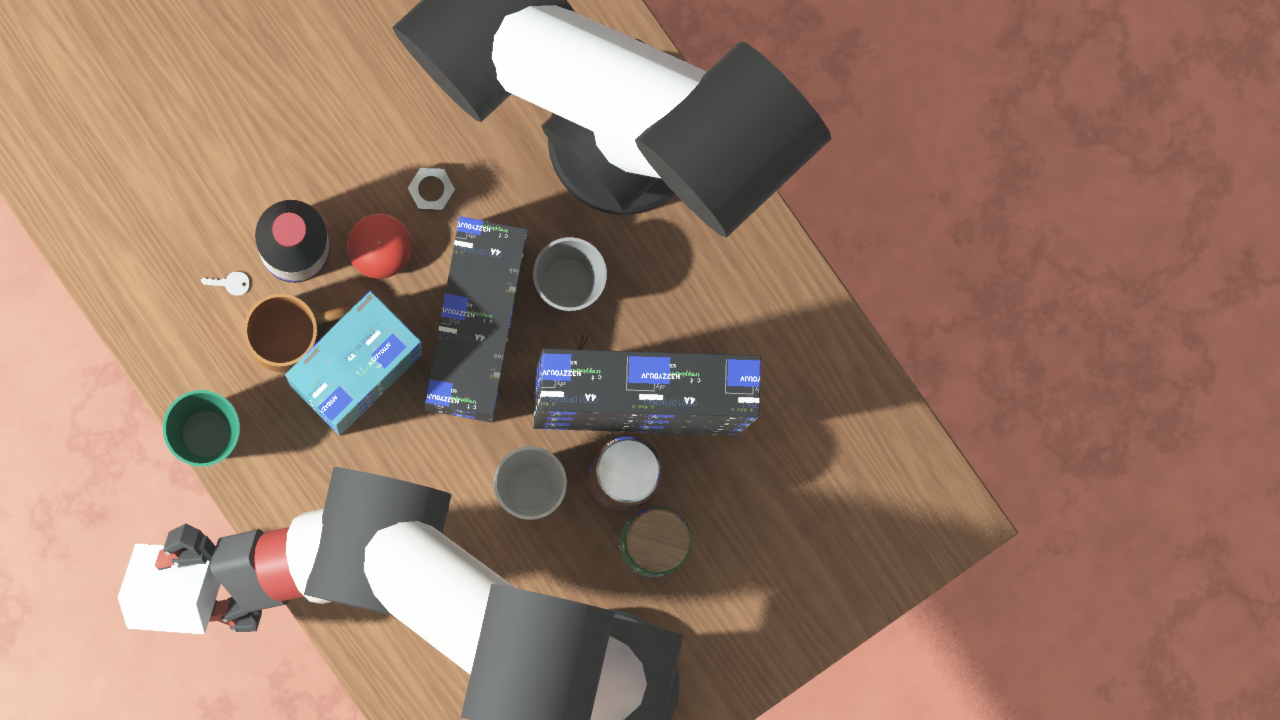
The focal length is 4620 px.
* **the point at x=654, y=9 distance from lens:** 5.18 m.
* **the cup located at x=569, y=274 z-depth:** 4.35 m.
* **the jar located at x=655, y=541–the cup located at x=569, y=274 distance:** 0.29 m.
